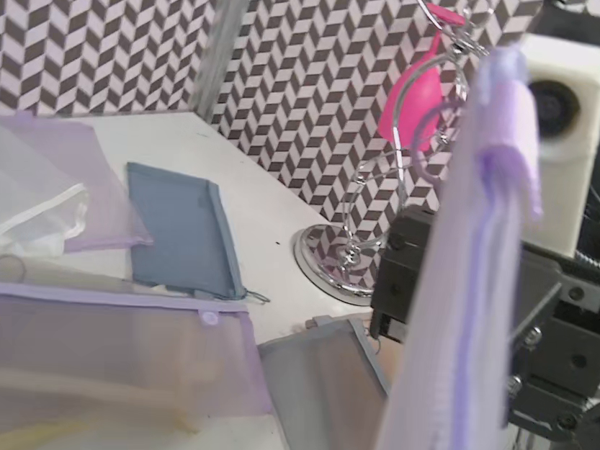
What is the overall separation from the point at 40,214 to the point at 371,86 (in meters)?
0.494

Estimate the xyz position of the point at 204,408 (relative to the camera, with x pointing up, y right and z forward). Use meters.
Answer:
(-0.149, -0.079, 0.419)

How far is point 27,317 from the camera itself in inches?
16.37

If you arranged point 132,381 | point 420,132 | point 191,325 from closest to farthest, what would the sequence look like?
point 132,381 < point 191,325 < point 420,132

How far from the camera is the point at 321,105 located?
2.630 feet

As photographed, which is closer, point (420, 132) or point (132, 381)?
point (132, 381)

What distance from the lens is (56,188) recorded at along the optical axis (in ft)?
1.588

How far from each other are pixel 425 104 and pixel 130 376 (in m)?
0.502

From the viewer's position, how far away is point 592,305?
0.183m

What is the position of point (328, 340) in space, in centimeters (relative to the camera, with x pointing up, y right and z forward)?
(-11.8, 3.4, 51.9)

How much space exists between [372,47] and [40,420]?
2.031 ft

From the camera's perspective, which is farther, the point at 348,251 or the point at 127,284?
the point at 348,251

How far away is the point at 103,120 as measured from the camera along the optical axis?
2.295 feet

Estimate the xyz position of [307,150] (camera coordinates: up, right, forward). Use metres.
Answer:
(0.116, 0.020, 0.831)

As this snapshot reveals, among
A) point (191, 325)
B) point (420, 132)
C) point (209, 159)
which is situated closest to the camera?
point (191, 325)

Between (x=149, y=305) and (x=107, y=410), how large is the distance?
10.1 centimetres

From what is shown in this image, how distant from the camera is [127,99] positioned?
2.628 ft

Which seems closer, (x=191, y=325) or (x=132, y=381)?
(x=132, y=381)

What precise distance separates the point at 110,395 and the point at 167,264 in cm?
16.8

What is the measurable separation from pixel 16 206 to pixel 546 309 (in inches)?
17.63

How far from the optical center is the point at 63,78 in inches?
27.34

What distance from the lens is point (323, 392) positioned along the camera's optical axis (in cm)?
47.3

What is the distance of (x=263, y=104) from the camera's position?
0.852 m
